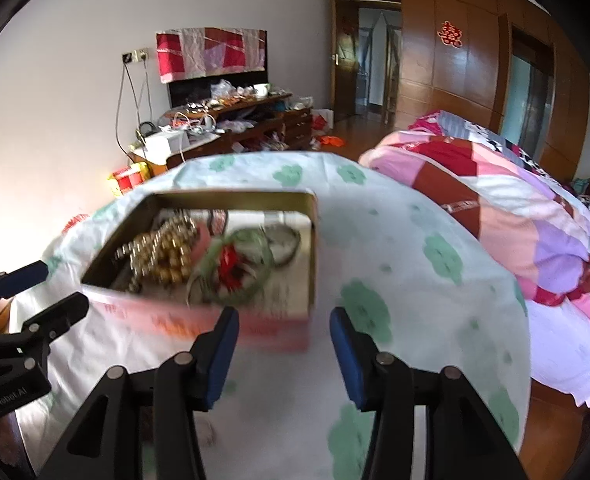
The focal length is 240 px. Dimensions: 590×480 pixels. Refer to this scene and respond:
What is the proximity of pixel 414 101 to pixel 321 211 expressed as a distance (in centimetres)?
290.8

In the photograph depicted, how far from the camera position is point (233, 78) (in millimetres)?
1374

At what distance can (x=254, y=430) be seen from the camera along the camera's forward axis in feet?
0.366

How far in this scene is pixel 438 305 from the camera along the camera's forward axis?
0.178 m

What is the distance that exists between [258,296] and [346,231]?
0.402 ft

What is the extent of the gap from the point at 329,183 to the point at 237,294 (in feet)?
0.720

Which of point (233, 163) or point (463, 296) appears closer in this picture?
point (463, 296)

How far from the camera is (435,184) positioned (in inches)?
17.79

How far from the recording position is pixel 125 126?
103.4cm

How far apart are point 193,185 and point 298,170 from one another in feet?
0.527

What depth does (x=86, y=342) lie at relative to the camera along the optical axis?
5.38 inches

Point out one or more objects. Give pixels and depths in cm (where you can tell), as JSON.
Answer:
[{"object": "patchwork quilt", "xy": [503, 204]}, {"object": "red tassel", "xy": [228, 264], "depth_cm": 19.2}]

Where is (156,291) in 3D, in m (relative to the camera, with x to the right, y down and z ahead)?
(-0.126, 0.046, 0.188)

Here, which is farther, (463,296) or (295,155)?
(295,155)

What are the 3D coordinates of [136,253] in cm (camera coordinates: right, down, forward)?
(-13.9, 1.1, 17.8)

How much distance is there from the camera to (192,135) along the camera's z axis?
43.93 inches

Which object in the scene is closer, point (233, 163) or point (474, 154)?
point (233, 163)

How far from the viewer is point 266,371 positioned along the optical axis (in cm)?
14.4
